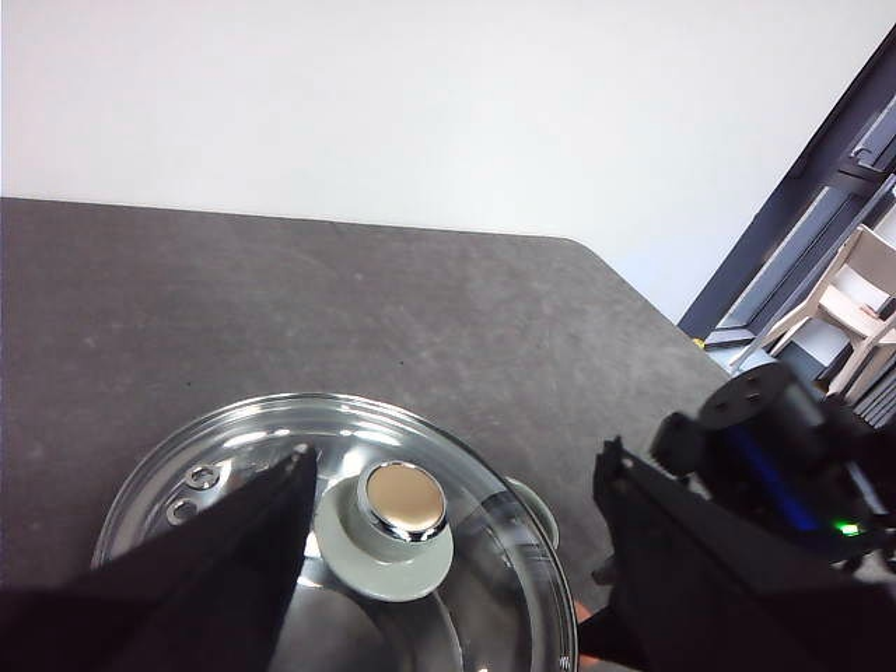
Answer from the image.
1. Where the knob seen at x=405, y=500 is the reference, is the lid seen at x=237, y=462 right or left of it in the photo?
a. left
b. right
a.
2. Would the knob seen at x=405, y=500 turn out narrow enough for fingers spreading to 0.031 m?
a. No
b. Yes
a.
